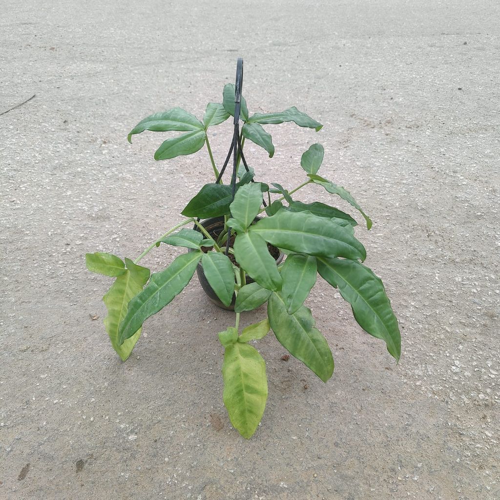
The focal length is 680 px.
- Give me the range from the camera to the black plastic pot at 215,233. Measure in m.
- It's about 1.333 meters away.
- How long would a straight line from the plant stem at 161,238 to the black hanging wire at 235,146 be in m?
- The distance is about 0.198 meters.
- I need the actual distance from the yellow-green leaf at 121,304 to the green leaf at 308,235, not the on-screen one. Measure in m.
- About 0.350 meters apart.
